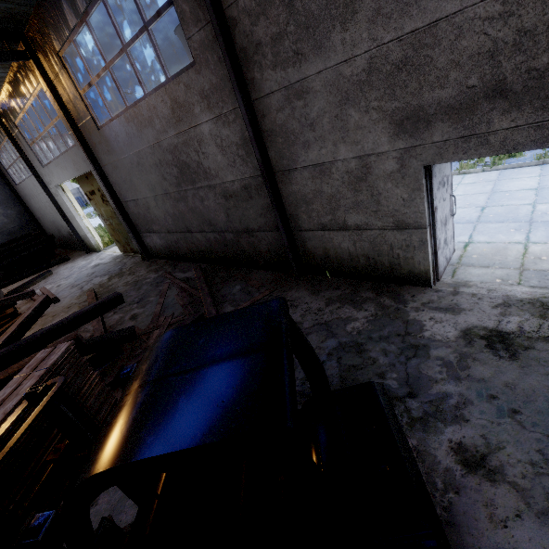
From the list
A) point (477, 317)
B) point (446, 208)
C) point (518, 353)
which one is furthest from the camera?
point (446, 208)

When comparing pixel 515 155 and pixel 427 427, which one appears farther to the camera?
pixel 515 155

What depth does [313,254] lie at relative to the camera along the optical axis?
673 centimetres

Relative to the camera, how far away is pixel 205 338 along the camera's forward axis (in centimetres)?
196

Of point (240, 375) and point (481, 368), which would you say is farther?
point (481, 368)

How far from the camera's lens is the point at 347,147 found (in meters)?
4.93

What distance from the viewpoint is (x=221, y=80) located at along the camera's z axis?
576 centimetres

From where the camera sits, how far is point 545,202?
22.4 ft

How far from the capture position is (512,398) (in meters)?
3.27

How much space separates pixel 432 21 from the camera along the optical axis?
3478 mm

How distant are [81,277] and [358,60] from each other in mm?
14099

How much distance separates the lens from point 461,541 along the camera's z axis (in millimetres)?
2435

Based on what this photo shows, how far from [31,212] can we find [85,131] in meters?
16.3

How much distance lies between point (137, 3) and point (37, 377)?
23.7 ft

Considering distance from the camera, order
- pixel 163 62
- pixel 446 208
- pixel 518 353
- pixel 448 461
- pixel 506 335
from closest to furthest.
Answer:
pixel 448 461 → pixel 518 353 → pixel 506 335 → pixel 446 208 → pixel 163 62

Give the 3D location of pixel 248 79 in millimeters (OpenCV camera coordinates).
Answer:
(-454, -3511, 5382)

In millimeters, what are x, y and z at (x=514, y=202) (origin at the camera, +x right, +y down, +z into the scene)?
(6013, -1796, 7297)

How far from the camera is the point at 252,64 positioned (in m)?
5.19

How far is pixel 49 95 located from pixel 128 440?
13.4 meters

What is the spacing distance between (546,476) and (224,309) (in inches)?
230

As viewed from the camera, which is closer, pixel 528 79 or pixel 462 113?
pixel 528 79

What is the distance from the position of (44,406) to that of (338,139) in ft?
16.5

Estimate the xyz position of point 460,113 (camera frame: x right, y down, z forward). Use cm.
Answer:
(239, -206, 376)
